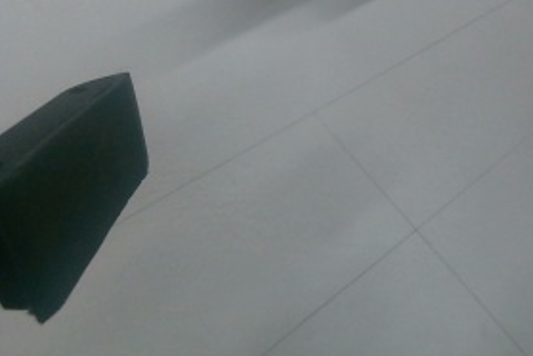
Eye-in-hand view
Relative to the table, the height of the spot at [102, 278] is 0.0 centimeters.
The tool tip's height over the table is 12.6 centimeters.
